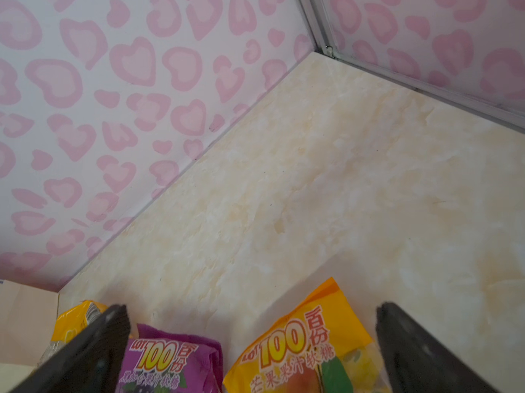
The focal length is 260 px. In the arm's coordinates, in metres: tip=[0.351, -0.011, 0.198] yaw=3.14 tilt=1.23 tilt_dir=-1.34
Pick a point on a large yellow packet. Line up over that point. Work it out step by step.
Large yellow packet: at (315, 358)
Where the gripper would land: (355, 359)
Offset right in the image ≈ -0.028 m
Offset up in the image ≈ 0.002 m
Image right, in the arm's axes = (cos(yaw), sin(yaw)) = (cos(3.14), sin(3.14)) = (-1.000, 0.002)
Image up, in the arm's axes = (-sin(yaw), cos(yaw)) = (-0.002, -1.000)
Move = offset right * image right + offset up * image up = -0.028 * (-1.000, 0.002) + 0.002 * (-0.002, -1.000) = (0.028, -0.002) m
New position = tip + move = (0.351, -0.011) + (0.028, -0.002) = (0.379, -0.013) m
Distance to move = sqrt(0.028^2 + (-0.002)^2) = 0.028 m
Already lined up (within 0.02 m)? 0.028 >= 0.02, so no
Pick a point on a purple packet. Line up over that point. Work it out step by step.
Purple packet: at (172, 365)
Where the gripper would land: (355, 359)
Offset right in the image ≈ -0.171 m
Offset up in the image ≈ 0.006 m (measured in the arm's xy plane; from this camera angle, the point appears below the landing spot)
Image right, in the arm's axes = (cos(yaw), sin(yaw)) = (cos(3.14), sin(3.14)) = (-1.000, 0.002)
Image up, in the arm's axes = (-sin(yaw), cos(yaw)) = (-0.002, -1.000)
Move = offset right * image right + offset up * image up = -0.171 * (-1.000, 0.002) + 0.006 * (-0.002, -1.000) = (0.171, -0.006) m
New position = tip + move = (0.351, -0.011) + (0.171, -0.006) = (0.522, -0.017) m
Distance to move = sqrt(0.171^2 + (-0.006)^2) = 0.171 m
Already lined up (within 0.02 m)? 0.171 >= 0.02, so no
